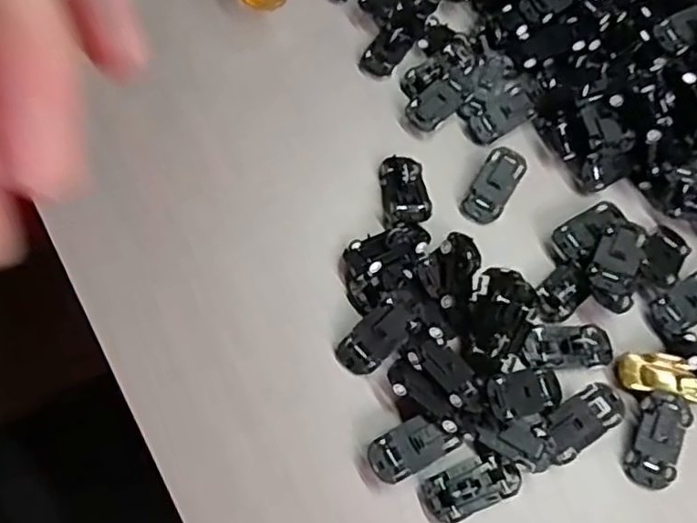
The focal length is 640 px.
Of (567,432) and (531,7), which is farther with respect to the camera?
(531,7)

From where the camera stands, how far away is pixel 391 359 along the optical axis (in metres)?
0.443

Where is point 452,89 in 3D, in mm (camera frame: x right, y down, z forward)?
(85, -141, 539)

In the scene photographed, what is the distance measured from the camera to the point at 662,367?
0.484 m

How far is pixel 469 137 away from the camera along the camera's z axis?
0.539 m

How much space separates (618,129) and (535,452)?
26.3cm

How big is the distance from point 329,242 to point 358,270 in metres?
0.031

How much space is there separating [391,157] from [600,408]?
23.3 cm

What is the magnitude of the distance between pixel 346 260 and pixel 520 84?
22.4 cm

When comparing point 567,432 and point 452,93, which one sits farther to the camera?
point 452,93

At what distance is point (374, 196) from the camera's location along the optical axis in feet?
1.641

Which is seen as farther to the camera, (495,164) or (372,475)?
(495,164)

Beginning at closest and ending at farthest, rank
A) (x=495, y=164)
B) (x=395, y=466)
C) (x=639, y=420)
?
(x=395, y=466) < (x=639, y=420) < (x=495, y=164)

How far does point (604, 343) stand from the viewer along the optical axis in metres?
0.474

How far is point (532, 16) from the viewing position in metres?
0.562

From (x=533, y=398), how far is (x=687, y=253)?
0.183 m

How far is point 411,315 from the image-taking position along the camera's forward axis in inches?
17.41

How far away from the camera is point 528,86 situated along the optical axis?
0.557m

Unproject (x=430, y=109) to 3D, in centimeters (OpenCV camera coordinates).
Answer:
(6.5, -12.3, 52.7)

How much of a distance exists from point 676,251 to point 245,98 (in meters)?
0.355

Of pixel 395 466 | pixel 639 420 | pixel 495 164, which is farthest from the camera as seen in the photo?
pixel 495 164

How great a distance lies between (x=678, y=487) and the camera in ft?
1.465

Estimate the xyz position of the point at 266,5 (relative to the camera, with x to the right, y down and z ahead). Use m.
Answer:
(-0.071, -0.223, 0.555)
